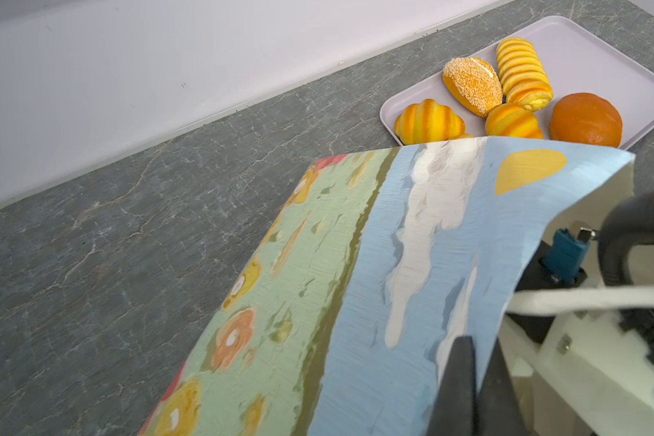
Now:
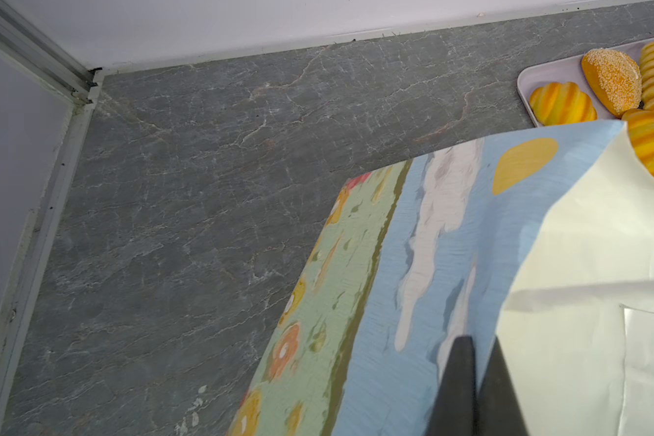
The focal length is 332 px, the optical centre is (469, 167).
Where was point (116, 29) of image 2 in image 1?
out of view
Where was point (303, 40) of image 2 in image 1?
[140, 143]
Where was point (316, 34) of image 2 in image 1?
[155, 132]
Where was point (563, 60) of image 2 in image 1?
[424, 81]
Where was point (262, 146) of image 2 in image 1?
[91, 276]
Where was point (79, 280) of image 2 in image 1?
out of view
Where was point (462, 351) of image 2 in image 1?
on the gripper
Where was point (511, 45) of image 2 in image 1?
[372, 82]
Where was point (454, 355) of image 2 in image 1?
on the gripper
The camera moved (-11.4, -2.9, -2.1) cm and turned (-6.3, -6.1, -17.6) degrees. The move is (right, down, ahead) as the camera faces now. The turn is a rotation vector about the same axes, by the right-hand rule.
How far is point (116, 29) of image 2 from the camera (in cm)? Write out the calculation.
Match in image 1: out of view, so can't triangulate
Depth ≈ 45.1 cm
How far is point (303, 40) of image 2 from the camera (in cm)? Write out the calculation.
Match in image 1: (140, 143)
Lens distortion: small, but non-square pixels can throw off triangulation
Depth ≈ 51.6 cm
